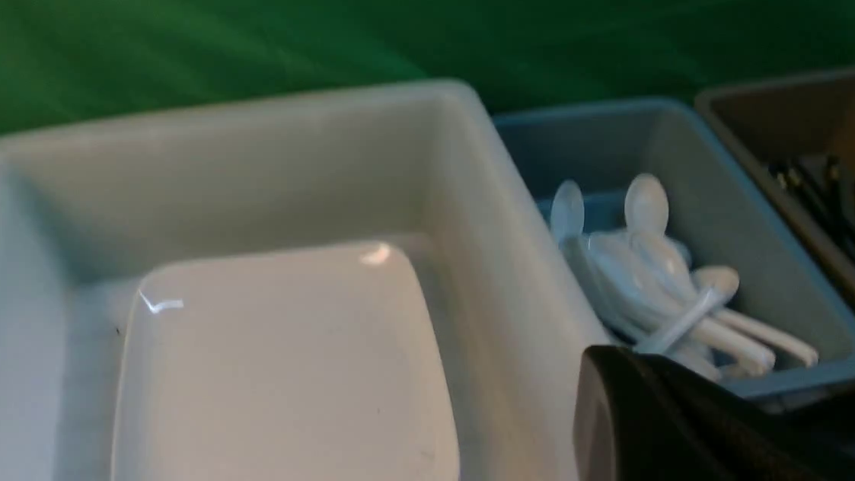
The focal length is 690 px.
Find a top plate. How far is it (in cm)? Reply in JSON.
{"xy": [282, 367], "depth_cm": 53.5}
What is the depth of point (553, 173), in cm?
67.3
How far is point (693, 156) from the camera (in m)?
0.644
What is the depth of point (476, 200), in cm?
54.7
